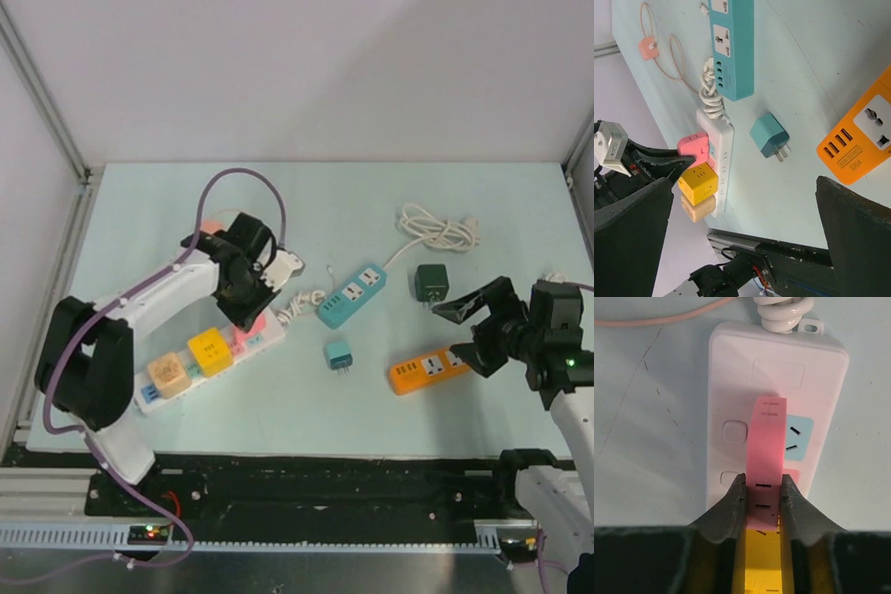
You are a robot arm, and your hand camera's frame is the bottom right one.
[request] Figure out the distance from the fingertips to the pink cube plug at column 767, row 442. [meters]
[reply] 0.036
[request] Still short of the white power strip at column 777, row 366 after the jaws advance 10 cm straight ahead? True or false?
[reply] False
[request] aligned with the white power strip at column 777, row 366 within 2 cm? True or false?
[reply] False
